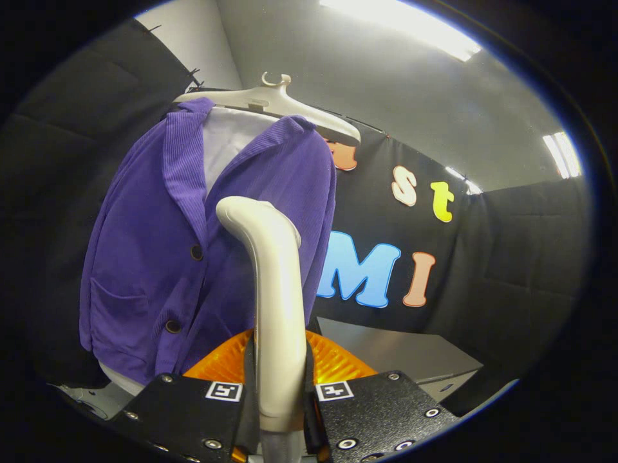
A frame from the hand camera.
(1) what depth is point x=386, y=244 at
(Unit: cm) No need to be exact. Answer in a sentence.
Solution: The range from the camera to point x=386, y=244 is 88 cm.
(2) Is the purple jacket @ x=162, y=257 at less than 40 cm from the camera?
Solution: yes
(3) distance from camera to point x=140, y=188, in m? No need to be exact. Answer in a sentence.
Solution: Along the camera's viewing axis, point x=140, y=188 is 0.22 m out.
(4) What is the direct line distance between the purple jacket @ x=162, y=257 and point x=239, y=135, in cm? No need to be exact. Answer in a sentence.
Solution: Point x=239, y=135 lies at a distance from the purple jacket @ x=162, y=257 of about 24 cm.
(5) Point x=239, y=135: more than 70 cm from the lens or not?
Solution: no
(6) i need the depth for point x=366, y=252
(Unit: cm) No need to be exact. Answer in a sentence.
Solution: From the lens, point x=366, y=252 is about 85 cm away.
